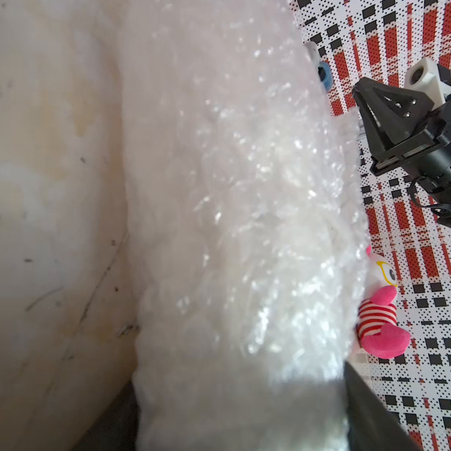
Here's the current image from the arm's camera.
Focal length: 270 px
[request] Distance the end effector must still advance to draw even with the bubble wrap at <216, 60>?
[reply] 1.4 cm
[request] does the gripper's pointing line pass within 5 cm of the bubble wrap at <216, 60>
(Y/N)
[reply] N
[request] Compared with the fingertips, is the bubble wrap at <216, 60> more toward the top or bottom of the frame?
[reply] top
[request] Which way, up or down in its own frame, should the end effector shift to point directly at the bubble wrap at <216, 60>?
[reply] up
